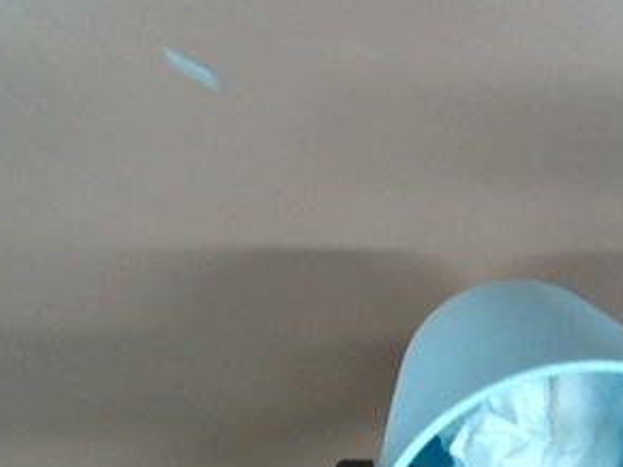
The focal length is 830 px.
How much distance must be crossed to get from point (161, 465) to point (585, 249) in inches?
5.91

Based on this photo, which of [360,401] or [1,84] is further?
[360,401]

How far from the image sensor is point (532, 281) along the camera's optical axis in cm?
25.3

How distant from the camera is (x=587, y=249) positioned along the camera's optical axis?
0.251m

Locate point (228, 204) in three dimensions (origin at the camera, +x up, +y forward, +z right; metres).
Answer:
(0.009, 0.251, -0.024)

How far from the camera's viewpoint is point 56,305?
0.260 meters

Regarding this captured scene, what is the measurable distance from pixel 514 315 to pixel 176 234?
109 millimetres

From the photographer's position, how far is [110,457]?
271 millimetres

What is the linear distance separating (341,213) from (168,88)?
2.40 inches

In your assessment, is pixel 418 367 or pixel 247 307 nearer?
pixel 418 367

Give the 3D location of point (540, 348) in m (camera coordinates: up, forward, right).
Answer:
(-0.021, 0.150, 0.042)

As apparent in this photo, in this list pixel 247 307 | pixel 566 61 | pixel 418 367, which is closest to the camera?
pixel 418 367

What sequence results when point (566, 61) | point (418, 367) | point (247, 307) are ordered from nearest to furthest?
point (418, 367) < point (566, 61) < point (247, 307)

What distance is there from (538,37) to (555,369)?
0.133m

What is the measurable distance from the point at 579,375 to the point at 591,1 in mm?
116

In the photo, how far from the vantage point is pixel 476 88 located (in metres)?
0.241

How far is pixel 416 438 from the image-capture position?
13.3cm

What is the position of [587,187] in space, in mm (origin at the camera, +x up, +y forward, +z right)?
(14, 246, 85)

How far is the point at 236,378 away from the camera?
0.264 meters

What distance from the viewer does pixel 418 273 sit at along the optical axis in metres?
0.254

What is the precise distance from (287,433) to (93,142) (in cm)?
10.7

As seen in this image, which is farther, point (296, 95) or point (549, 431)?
point (296, 95)

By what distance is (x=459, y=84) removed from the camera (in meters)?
0.240
